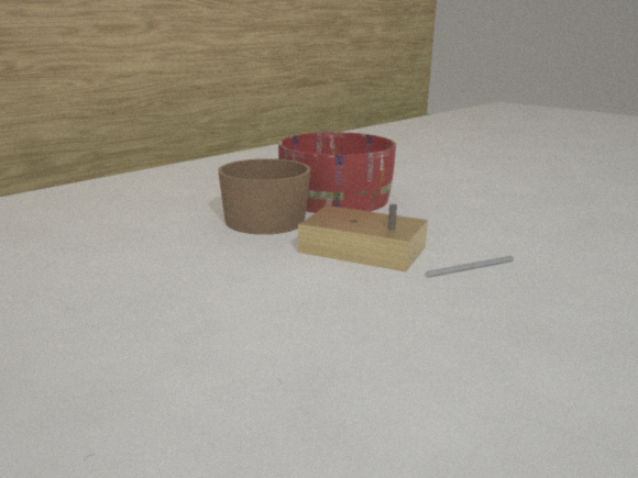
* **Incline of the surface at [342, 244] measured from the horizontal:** 90 degrees
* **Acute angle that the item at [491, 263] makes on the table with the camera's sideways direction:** 27 degrees
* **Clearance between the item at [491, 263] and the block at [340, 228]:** 0.5 inches
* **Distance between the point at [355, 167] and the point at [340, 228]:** 4.0 inches
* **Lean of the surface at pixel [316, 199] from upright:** 7 degrees
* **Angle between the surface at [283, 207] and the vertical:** 6 degrees
